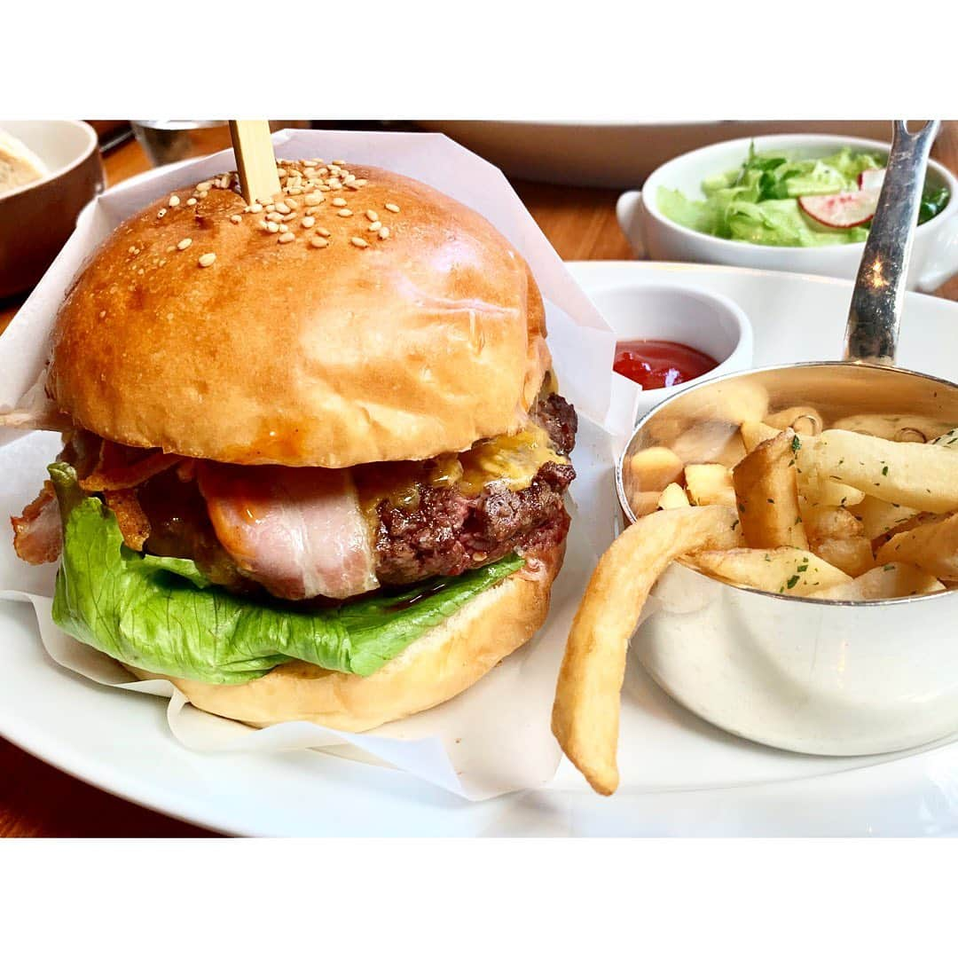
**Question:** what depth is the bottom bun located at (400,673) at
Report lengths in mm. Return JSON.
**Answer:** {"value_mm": 329}

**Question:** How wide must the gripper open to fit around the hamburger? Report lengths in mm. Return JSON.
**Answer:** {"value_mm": 110}

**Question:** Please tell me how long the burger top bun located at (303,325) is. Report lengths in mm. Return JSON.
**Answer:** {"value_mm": 103}

